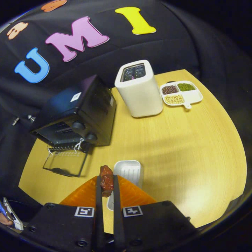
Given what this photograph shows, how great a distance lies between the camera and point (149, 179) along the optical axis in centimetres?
26.6

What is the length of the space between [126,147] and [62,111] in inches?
9.29

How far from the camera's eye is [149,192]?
240mm

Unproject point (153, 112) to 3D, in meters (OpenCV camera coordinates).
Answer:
(0.093, -0.052, 0.380)

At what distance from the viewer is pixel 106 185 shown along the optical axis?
0.109 m

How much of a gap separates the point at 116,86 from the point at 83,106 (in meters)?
0.127

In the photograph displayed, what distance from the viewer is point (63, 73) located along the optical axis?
649mm

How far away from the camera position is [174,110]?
1.256ft

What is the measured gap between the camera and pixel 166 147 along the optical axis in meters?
0.310

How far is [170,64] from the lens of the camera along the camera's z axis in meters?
0.629

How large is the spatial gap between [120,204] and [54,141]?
0.543 meters

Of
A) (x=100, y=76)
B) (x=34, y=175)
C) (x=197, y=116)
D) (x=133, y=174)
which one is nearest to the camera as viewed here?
(x=133, y=174)

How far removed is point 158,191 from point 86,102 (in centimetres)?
33.2

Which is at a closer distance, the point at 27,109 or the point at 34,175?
the point at 34,175

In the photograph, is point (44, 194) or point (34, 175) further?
point (34, 175)

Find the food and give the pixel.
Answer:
[106,180]

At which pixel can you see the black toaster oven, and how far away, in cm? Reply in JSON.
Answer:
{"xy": [78, 115], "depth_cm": 26.6}

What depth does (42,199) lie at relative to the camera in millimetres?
322

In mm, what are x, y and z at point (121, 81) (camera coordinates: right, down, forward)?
(-10, -165, 346)
